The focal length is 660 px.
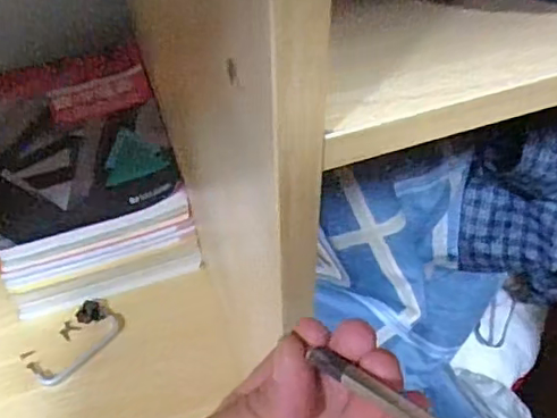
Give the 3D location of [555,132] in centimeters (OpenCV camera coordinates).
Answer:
(32.8, -9.1, 79.7)

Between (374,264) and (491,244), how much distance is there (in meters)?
0.16

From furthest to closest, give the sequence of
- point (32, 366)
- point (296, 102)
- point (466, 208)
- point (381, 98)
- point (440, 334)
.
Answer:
point (440, 334) → point (466, 208) → point (32, 366) → point (381, 98) → point (296, 102)

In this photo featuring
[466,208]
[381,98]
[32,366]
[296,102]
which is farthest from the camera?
[466,208]

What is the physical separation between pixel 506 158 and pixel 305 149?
67.0 cm

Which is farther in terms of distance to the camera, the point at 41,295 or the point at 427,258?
the point at 427,258

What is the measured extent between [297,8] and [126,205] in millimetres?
574

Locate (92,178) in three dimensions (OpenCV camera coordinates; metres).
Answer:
(-0.209, -0.034, 0.725)

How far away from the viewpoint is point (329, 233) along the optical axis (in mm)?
827

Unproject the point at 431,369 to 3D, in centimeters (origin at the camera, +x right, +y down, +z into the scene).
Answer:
(22.1, 23.3, 96.4)

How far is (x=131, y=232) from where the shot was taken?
712mm

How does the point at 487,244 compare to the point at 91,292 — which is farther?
the point at 487,244

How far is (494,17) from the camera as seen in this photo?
246mm

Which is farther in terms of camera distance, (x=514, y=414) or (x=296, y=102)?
(x=514, y=414)

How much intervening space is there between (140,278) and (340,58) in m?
0.55

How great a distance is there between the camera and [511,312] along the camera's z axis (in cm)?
97.9

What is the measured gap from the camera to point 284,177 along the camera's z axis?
21.4 centimetres

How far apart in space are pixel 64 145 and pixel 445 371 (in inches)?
24.66

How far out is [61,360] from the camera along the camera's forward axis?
2.361 ft

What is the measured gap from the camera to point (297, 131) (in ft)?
0.65

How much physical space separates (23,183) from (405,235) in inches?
18.30

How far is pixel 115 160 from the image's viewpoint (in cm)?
74.0

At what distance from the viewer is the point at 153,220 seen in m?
0.71
